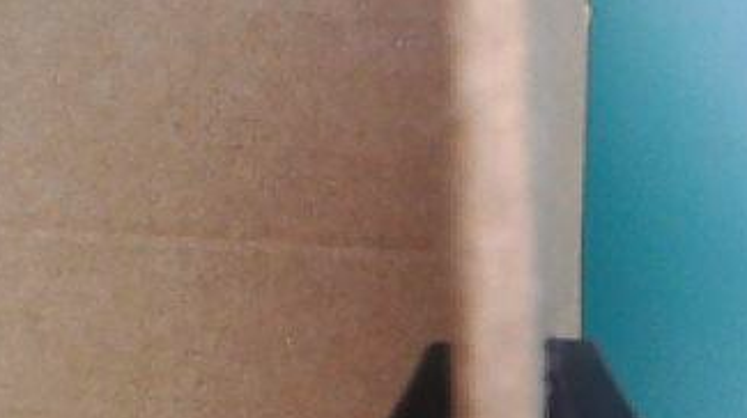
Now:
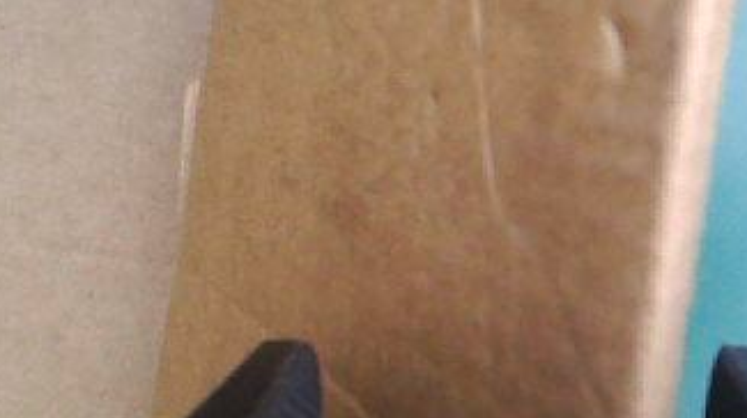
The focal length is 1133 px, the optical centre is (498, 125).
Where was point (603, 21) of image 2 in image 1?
moved
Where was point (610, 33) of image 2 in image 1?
moved
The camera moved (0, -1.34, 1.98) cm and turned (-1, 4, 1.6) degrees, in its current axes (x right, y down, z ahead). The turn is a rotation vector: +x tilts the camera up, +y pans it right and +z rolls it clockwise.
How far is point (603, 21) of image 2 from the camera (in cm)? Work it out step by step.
Match in image 1: it moved, so can't triangulate
Depth by eye: about 9.8 cm
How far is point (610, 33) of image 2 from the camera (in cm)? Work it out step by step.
Match in image 1: it moved, so can't triangulate
Depth by eye: about 9.7 cm
